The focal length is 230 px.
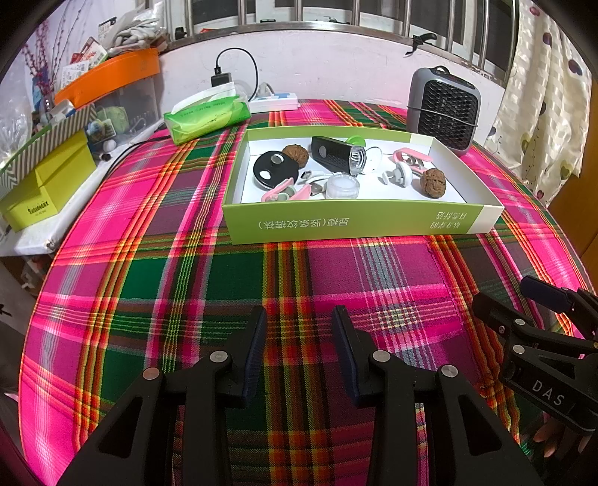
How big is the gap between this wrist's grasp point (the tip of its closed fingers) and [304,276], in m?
0.025

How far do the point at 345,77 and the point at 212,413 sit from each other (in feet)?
2.118

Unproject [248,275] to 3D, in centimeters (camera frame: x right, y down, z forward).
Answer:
(-3.2, 1.4, 14.6)

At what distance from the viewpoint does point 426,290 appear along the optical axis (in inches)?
5.38

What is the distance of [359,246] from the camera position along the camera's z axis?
0.528 feet

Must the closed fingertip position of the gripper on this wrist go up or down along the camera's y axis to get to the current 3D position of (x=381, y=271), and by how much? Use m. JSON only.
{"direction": "up", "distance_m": 0.023}

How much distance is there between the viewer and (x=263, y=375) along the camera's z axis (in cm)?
10.6

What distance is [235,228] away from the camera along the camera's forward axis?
0.147 meters

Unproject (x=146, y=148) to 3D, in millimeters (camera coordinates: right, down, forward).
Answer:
(-267, -186, 309)

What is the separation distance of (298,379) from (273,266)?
74mm

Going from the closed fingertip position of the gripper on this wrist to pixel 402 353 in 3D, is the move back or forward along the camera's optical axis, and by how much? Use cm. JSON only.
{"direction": "back", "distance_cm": 1.9}

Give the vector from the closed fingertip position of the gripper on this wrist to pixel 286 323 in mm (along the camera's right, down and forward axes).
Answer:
(-6, 4, -6)

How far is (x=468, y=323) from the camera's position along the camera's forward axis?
11.8 centimetres

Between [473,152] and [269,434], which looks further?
[473,152]

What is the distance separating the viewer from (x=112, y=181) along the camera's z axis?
243 mm

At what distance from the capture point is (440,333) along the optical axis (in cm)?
11.7

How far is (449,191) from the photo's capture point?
21.3 cm

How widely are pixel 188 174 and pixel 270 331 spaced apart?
0.206 metres

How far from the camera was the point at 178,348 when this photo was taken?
112 mm

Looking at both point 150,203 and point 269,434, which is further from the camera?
point 150,203

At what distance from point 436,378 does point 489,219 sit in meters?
0.176

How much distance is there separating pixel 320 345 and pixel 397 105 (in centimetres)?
64.2

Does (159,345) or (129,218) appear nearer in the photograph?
(159,345)

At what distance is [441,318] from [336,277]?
2.99 inches

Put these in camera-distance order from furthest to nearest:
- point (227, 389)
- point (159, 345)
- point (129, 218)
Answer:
point (129, 218) > point (159, 345) > point (227, 389)

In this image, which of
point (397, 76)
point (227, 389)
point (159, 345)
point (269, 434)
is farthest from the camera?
point (397, 76)

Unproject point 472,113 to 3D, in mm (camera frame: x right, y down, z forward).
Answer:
(256, -207, 217)
